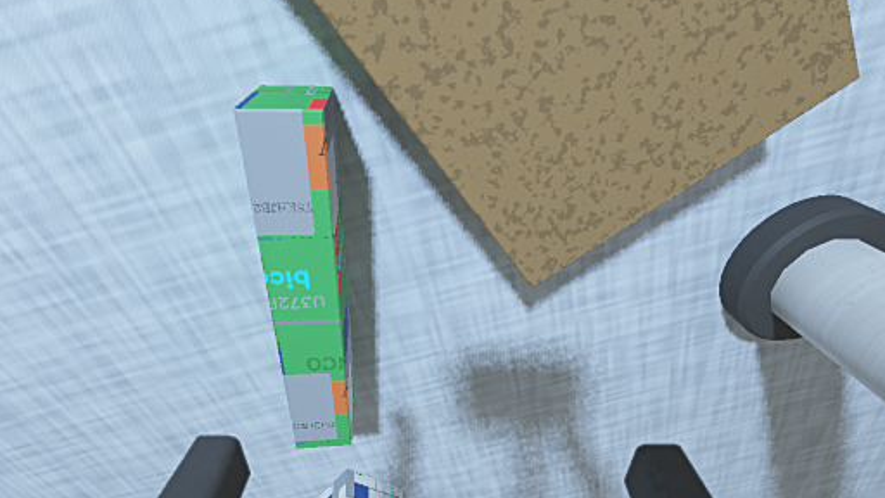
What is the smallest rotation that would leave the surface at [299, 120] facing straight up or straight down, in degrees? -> 3°
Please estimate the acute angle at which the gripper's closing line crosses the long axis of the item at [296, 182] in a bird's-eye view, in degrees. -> 88°
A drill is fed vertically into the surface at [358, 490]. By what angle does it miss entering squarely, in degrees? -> 90°
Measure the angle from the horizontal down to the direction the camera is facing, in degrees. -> 61°
